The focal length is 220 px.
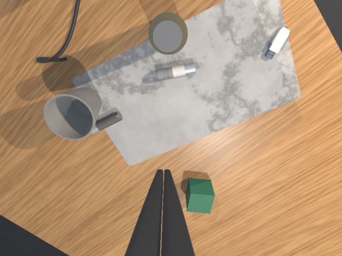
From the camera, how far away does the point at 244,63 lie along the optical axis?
0.383m

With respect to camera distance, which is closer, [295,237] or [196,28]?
[196,28]

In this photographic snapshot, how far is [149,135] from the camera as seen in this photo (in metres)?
0.443

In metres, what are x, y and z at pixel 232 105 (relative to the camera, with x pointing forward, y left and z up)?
(0.416, -0.114, 0.042)

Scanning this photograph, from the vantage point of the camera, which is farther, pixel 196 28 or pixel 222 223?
pixel 222 223

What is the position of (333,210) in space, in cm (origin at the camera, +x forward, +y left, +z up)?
(53.2, -38.7, -19.7)

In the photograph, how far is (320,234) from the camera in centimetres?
56.8

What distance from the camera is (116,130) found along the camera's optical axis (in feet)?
1.440

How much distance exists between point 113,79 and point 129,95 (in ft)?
0.126

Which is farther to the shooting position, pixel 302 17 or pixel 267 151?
pixel 267 151

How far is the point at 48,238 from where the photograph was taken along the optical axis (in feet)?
1.890

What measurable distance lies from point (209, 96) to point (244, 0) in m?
0.159

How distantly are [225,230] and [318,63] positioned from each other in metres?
0.429

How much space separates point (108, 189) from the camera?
0.504 metres

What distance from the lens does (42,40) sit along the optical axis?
14.45 inches

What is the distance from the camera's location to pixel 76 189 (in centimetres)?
50.5

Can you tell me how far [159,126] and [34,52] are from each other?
0.815 feet
